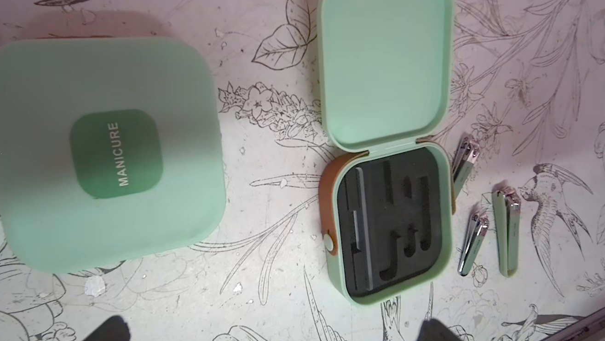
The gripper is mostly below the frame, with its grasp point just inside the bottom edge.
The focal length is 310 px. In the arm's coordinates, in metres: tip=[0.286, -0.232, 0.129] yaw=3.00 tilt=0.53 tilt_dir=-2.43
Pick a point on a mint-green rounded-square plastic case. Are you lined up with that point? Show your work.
Mint-green rounded-square plastic case: at (99, 113)
Spot straight below the gripper: (211, 229)
Error right in the picture ≈ -0.058 m
Error up in the picture ≈ 0.068 m
Picture right, in the arm's axes = (cos(yaw), sin(yaw)) = (cos(3.00), sin(3.00)) = (-0.990, 0.141)
Picture up, in the arm's axes = (-sin(yaw), cos(yaw)) = (-0.141, -0.990)
Move = error right · picture right + error up · picture up = -0.058 · (-0.990, 0.141) + 0.068 · (-0.141, -0.990) = (0.048, -0.075) m
Target = tip + move = (0.286, -0.232) + (0.048, -0.075) = (0.334, -0.307) m
Length of the move = √(0.048² + (-0.075)²) = 0.089 m
Lined up (within 0.02 m)? 0.089 ≥ 0.02, so no
